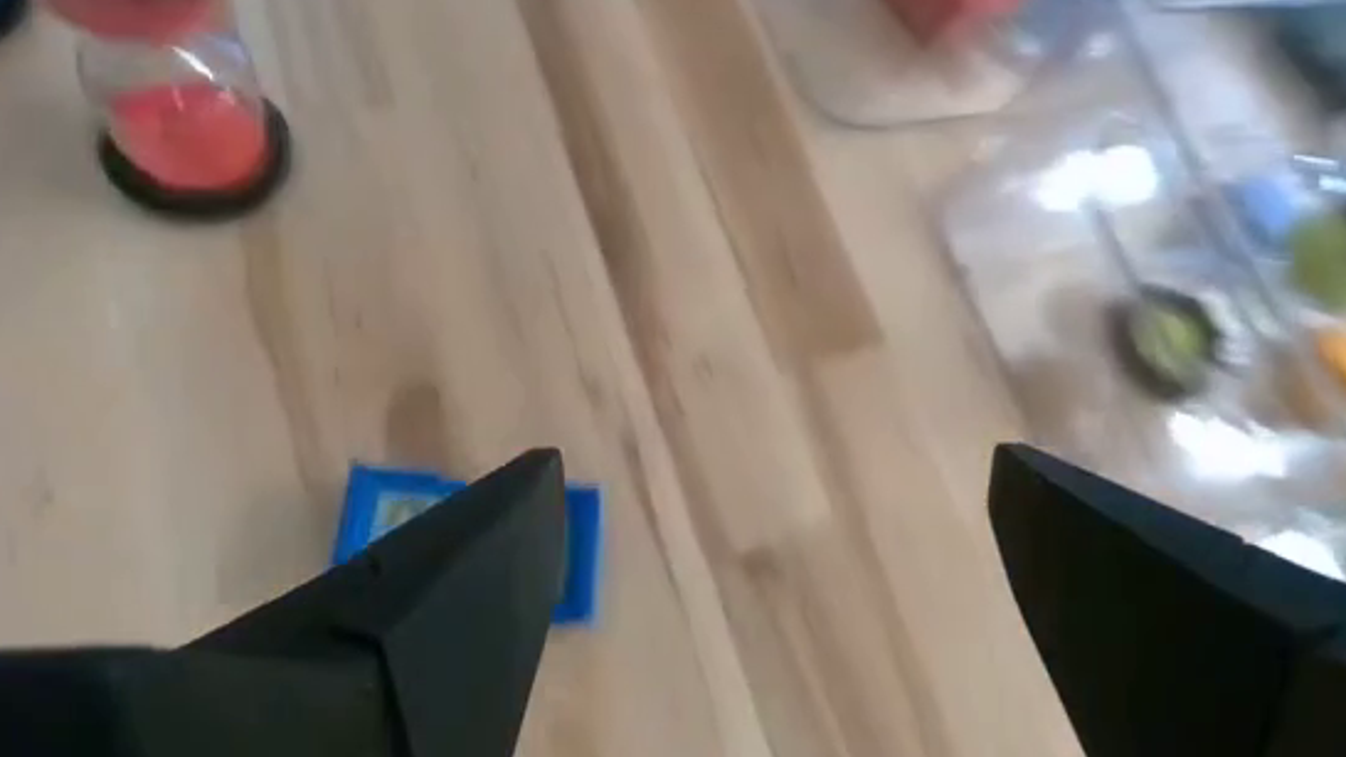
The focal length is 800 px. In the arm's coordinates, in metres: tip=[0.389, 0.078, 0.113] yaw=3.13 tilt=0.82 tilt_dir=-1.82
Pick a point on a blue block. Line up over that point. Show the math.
Blue block: at (583, 556)
Spot straight below the gripper: (646, 588)
Error right in the image ~ -0.019 m
Error up in the image ~ 0.005 m
Image right, in the arm's axes = (cos(yaw), sin(yaw)) = (cos(3.13), sin(3.13)) = (-1.000, 0.012)
Image up, in the arm's axes = (-sin(yaw), cos(yaw)) = (-0.012, -1.000)
Move = error right * image right + error up * image up = -0.019 * (-1.000, 0.012) + 0.005 * (-0.012, -1.000) = (0.019, -0.005) m
New position = tip + move = (0.389, 0.078) + (0.019, -0.005) = (0.408, 0.073) m
Length of the move = sqrt(0.019**2 + (-0.005)**2) = 0.01965 m
Lined up already (within 0.02 m)? 0.01965 < 0.02, so yes
